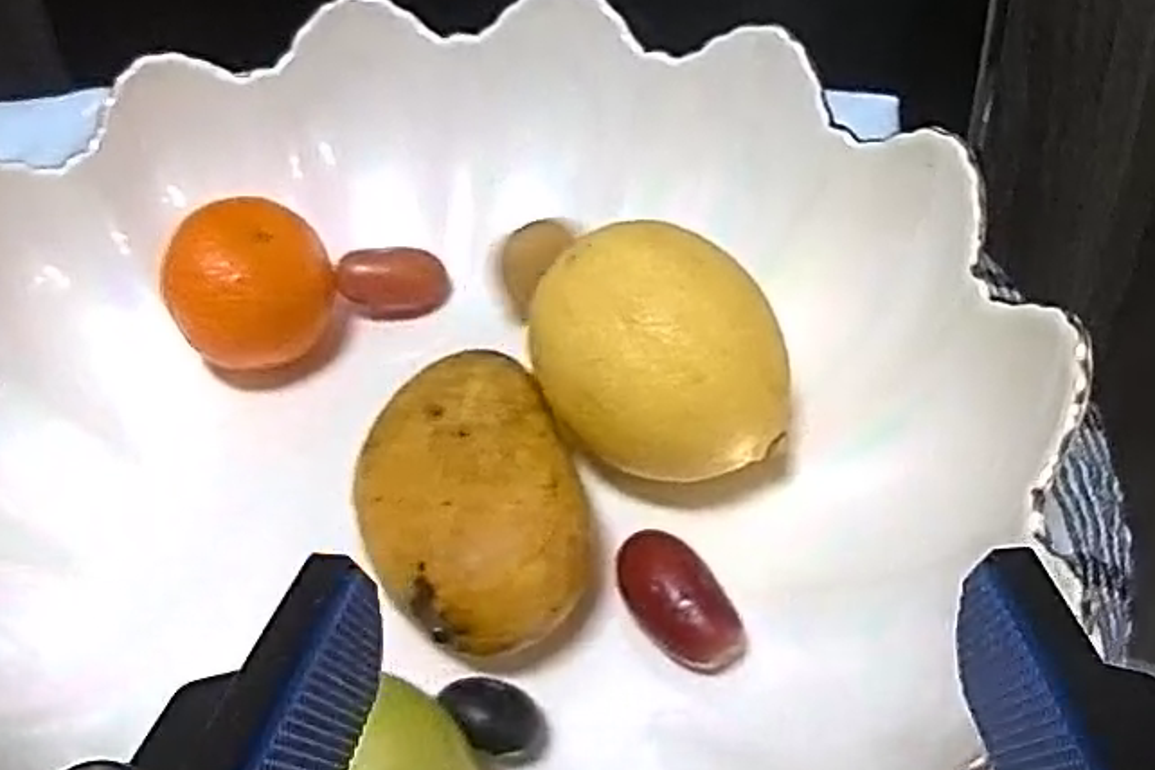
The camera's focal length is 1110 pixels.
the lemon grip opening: 0.05 metres
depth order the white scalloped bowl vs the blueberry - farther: the white scalloped bowl
